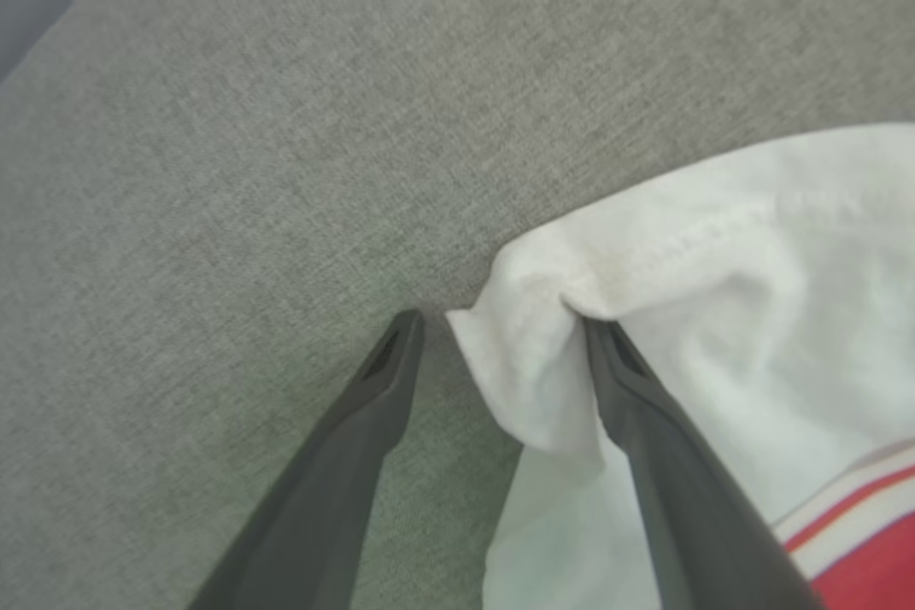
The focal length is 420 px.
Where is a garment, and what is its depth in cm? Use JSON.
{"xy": [801, 270], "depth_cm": 8.6}
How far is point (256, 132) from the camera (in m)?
0.095
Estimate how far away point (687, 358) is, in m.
0.090
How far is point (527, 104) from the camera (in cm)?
9.0
